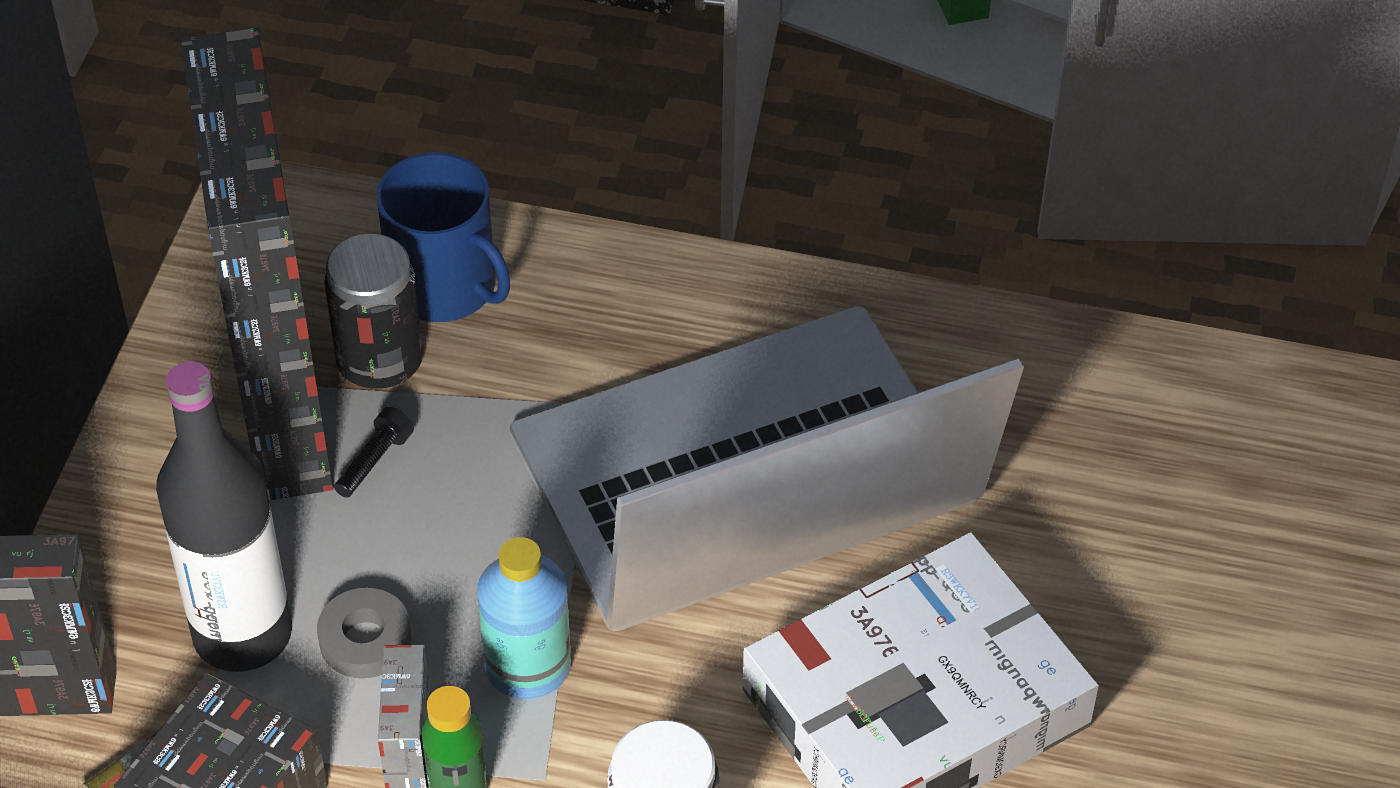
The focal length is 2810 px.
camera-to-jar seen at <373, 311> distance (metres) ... 2.20
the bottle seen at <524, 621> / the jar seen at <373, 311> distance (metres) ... 0.32
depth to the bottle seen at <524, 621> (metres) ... 2.02
